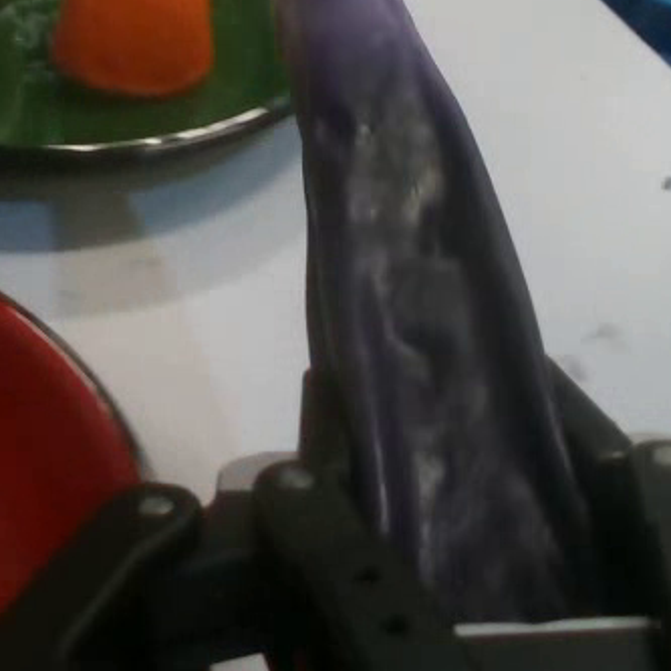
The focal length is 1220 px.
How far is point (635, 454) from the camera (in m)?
0.135
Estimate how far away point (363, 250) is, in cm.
17.2
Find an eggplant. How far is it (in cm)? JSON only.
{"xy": [422, 321], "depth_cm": 16.7}
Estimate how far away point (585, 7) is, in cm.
51.8
